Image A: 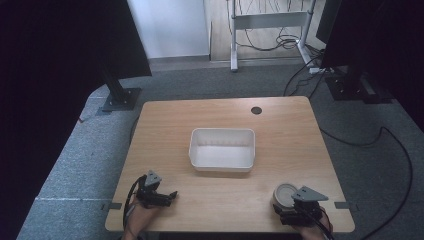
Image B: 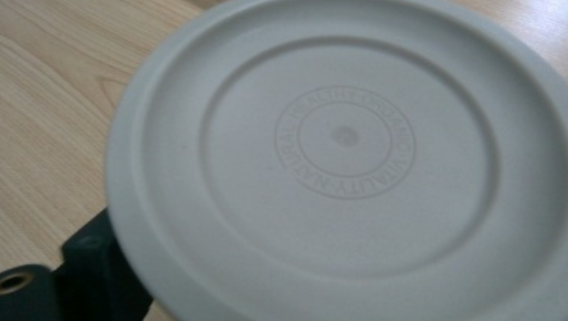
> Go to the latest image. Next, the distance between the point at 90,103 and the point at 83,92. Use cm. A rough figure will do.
about 1 cm
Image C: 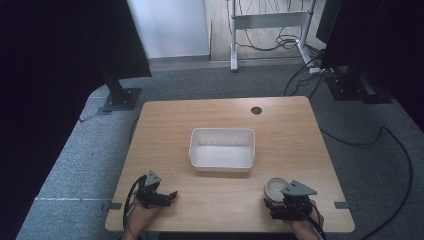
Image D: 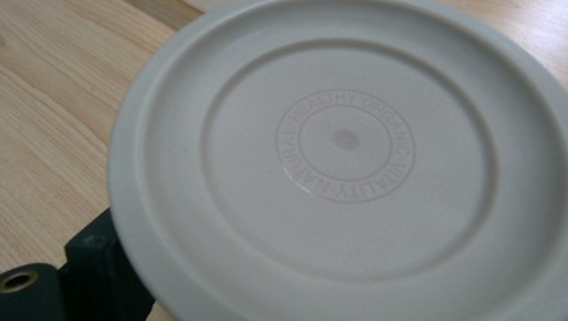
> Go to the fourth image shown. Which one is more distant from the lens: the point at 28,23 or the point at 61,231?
the point at 28,23
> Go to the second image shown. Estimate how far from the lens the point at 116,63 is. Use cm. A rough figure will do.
about 20 cm
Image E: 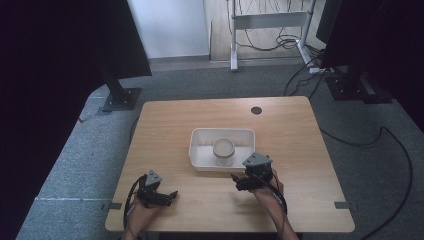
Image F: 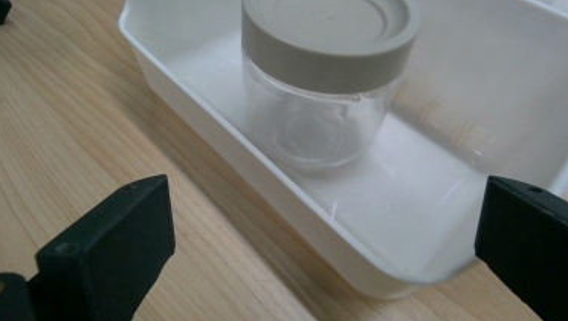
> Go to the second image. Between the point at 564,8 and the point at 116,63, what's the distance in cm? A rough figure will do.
about 28 cm
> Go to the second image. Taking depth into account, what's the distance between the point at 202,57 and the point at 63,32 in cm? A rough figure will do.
about 18 cm
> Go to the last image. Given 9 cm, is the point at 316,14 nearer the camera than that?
no
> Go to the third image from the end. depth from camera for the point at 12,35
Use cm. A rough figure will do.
about 24 cm
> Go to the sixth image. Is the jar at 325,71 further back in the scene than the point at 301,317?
no
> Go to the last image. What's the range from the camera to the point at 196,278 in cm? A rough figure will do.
about 16 cm
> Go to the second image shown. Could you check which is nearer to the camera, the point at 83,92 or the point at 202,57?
the point at 202,57
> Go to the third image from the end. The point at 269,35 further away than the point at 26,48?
no
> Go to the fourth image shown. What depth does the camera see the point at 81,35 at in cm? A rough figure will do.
about 25 cm
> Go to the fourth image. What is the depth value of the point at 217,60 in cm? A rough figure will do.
about 9 cm
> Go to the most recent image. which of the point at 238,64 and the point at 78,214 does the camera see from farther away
the point at 238,64
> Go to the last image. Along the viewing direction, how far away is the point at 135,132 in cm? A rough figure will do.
about 21 cm
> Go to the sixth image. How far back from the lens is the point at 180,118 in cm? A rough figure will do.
about 22 cm
